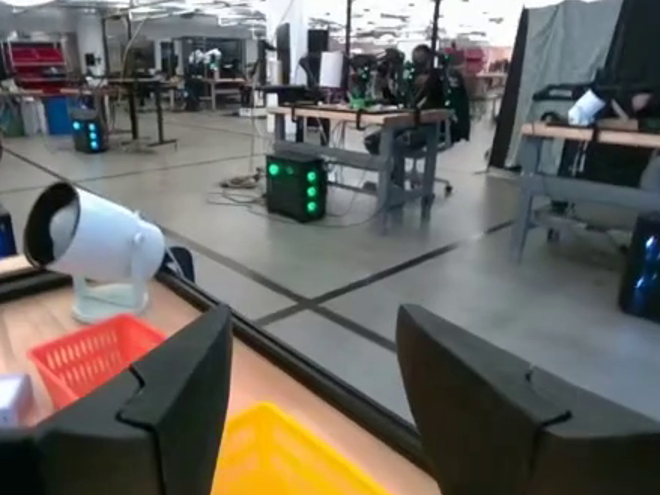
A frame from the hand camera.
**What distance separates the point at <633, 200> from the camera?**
About 2.69 m

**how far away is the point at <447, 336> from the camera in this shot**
About 0.09 m

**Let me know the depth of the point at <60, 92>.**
About 5.16 m

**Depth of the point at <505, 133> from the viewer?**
About 5.09 m

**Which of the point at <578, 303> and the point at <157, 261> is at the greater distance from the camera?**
The point at <578, 303>

